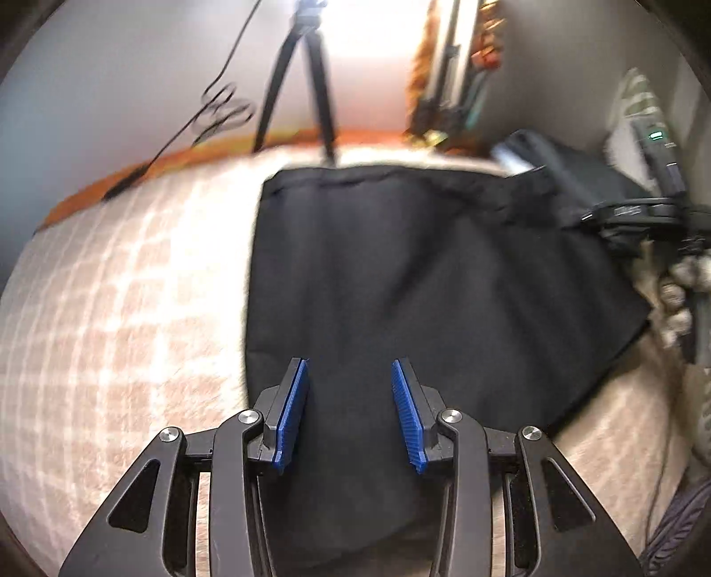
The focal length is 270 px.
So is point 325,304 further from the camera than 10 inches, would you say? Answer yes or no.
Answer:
No.
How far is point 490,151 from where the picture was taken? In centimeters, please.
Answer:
Its depth is about 35.4 centimeters.
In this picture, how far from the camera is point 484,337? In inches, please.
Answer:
It's about 5.8 inches away.
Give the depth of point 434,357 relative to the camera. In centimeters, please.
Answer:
Roughly 13.8 centimeters.
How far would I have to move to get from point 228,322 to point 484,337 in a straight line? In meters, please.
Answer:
About 0.149 meters, straight-line.
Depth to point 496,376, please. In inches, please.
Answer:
I'd estimate 5.3 inches.
